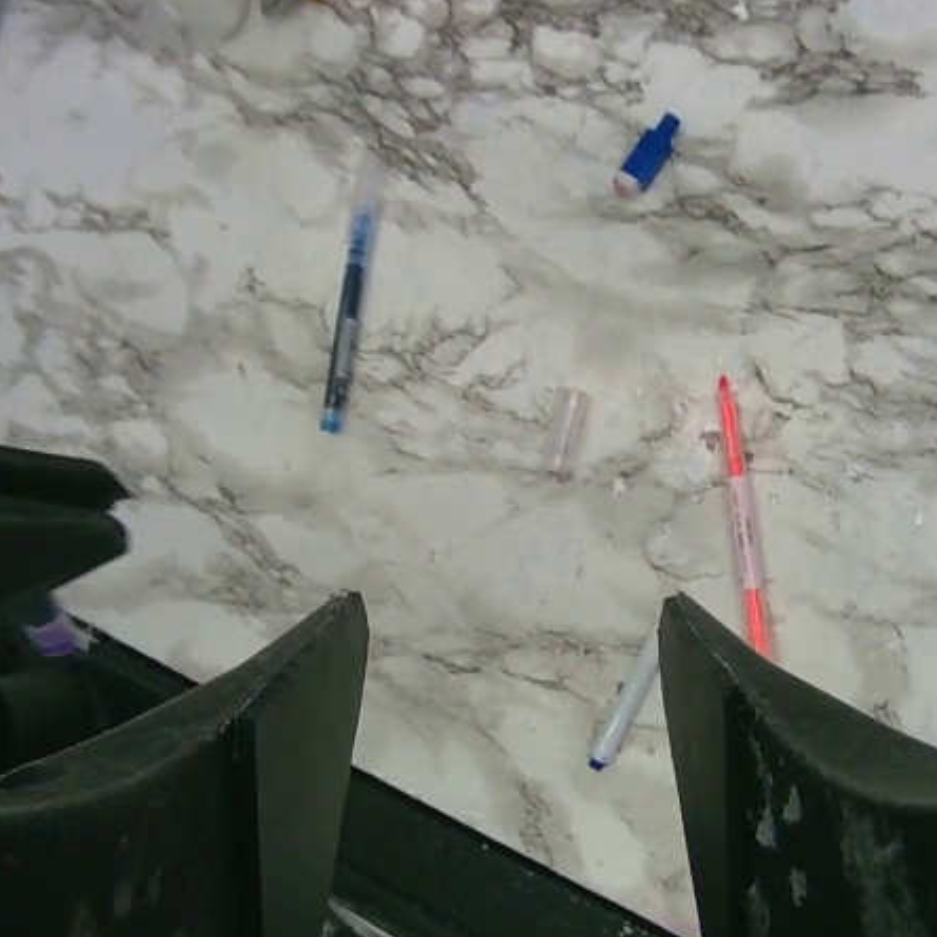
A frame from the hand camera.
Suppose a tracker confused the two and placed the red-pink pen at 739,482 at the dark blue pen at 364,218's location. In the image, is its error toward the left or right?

left

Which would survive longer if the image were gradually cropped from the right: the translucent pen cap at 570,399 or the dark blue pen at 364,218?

the dark blue pen

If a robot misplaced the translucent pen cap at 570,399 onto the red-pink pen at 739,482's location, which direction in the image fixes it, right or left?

left

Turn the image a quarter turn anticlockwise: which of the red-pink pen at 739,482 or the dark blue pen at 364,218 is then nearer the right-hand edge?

the red-pink pen

